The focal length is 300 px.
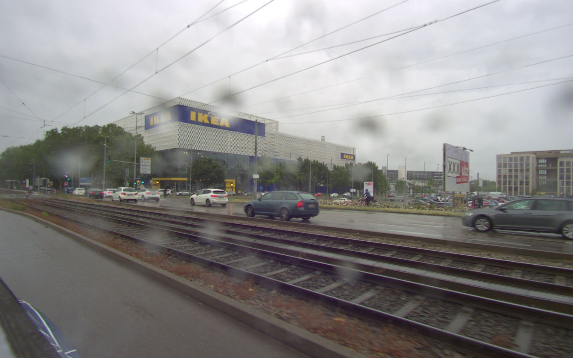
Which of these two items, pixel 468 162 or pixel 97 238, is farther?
pixel 468 162

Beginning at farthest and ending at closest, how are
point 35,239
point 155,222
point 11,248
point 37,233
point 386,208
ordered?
1. point 386,208
2. point 155,222
3. point 37,233
4. point 35,239
5. point 11,248

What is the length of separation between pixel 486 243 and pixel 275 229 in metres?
8.43

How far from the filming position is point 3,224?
12.2 meters

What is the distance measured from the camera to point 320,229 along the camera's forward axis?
11.6 m

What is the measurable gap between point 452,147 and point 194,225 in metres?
24.5

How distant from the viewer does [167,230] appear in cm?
1220

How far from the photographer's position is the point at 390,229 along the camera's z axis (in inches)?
507

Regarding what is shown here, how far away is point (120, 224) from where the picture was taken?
1387 cm

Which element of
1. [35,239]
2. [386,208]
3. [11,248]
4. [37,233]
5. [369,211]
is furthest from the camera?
[386,208]

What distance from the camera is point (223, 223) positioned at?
50.5 feet

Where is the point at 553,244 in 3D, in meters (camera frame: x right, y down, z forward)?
(9.26, 2.21, 10.18)

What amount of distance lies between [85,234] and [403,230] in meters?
12.3

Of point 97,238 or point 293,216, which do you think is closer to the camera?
point 97,238

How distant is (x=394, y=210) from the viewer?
29.4 meters

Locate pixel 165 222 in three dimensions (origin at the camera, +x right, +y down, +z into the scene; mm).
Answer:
(-6383, 2377, 16300)

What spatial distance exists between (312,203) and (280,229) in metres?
1.84

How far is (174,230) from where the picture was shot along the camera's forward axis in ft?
38.9

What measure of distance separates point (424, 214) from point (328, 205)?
13085mm

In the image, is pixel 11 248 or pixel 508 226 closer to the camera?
pixel 11 248

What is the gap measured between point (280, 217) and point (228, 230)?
8.43 ft

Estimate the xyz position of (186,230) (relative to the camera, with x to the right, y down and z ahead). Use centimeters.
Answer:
(-406, 216, 1272)

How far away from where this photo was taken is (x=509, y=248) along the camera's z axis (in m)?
11.2
